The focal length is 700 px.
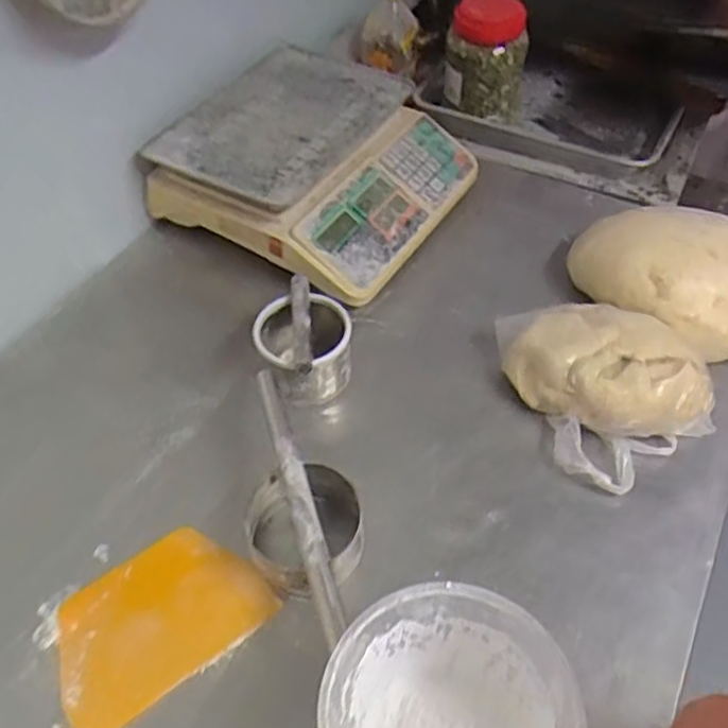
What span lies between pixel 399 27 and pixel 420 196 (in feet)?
1.428

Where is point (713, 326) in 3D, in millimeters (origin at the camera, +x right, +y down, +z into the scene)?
(416, -45, 831)

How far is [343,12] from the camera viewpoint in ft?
4.004

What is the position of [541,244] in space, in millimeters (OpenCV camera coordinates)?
(269, -181, 1057)

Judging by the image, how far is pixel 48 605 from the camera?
66.5cm

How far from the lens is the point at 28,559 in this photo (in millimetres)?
694

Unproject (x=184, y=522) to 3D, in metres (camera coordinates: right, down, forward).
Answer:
(-0.188, 0.165, 0.728)

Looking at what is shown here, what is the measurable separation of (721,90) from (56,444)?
4.115ft

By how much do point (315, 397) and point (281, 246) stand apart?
8.36 inches

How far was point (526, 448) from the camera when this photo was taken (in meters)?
0.769

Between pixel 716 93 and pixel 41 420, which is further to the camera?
pixel 716 93

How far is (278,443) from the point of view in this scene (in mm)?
682

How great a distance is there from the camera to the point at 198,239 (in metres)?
1.008

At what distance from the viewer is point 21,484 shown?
74.1cm

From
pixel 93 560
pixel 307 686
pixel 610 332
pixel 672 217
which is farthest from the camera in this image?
pixel 672 217

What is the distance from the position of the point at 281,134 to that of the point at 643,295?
53.7 cm

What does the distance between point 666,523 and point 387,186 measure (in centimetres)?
56.7

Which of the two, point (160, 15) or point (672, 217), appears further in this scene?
point (160, 15)

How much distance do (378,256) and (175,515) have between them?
41.9 cm

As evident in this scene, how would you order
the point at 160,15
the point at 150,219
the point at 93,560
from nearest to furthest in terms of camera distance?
the point at 93,560 < the point at 150,219 < the point at 160,15

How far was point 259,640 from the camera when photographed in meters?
0.629

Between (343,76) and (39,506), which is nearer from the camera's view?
(39,506)

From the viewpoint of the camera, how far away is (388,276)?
0.925 meters
